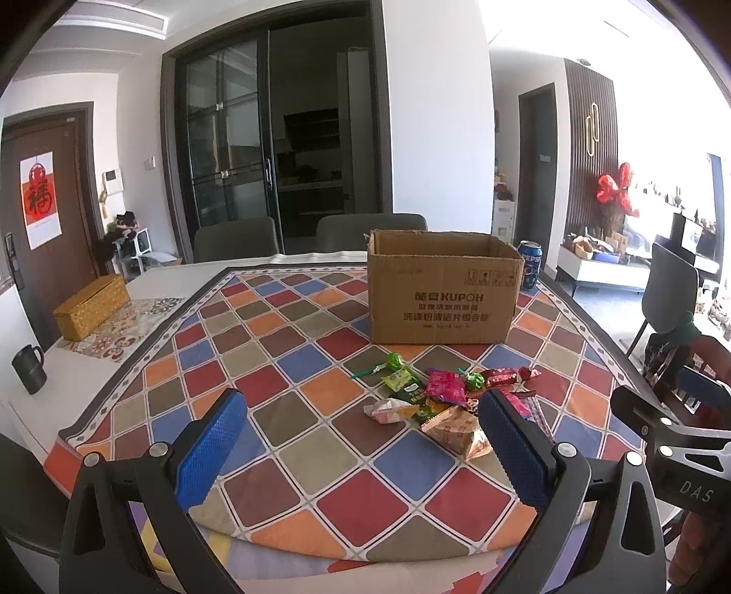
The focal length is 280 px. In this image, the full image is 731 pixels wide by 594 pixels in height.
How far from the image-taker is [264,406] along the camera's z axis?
33.5 cm

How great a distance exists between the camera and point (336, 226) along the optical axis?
877 mm

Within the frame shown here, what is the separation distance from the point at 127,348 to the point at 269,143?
1.461 meters

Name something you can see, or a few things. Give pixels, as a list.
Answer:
- black mug [29,369]

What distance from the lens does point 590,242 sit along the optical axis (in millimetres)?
1775

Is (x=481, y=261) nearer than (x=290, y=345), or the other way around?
(x=481, y=261)

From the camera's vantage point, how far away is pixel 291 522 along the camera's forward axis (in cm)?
20.1

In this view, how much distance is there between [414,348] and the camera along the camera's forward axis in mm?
429

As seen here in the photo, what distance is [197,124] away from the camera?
1.352 m

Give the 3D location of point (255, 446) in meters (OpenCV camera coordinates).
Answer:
(-0.122, 0.156, 0.280)

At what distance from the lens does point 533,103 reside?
7.125ft

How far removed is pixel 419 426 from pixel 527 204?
367.9 cm

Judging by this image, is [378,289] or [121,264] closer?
[378,289]

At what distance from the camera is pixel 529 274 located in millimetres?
564

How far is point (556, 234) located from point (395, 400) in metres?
2.826

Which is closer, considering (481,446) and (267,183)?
(481,446)

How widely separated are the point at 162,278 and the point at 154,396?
657 millimetres

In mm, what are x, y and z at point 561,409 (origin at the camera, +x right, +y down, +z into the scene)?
(265, 130, 286)
